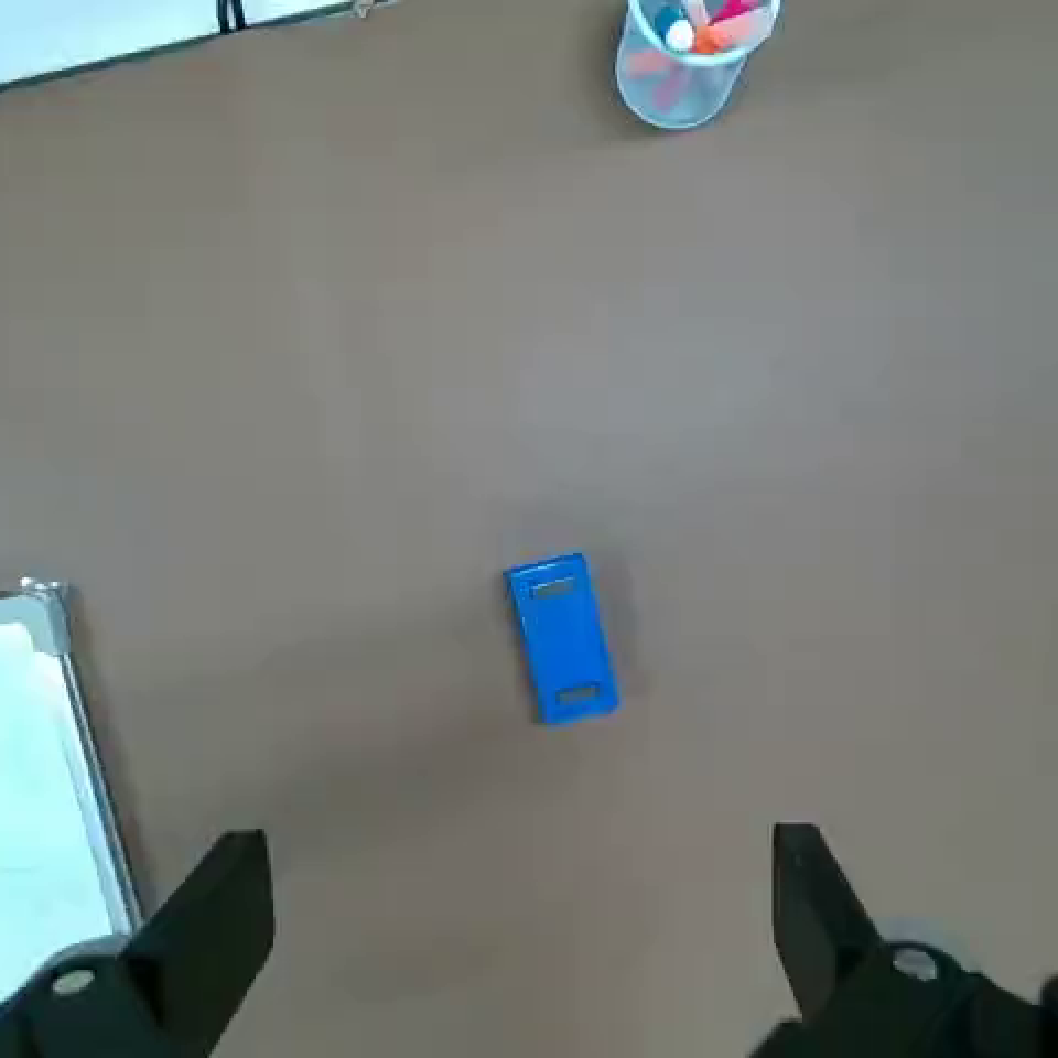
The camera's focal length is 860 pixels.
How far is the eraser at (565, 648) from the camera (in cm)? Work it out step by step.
True span ~ 10.9 cm
Opposite edges: (544, 561), (582, 719)
Span in pixels = sqrt((582 - 544)**2 + (719 - 561)**2) = 163 px
Depth = focal length * true span / span in pixels = 860 * 10.9 / 163 = 57.5 cm
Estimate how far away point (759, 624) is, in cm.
59.9
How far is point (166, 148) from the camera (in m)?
0.569
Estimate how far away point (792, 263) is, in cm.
58.7
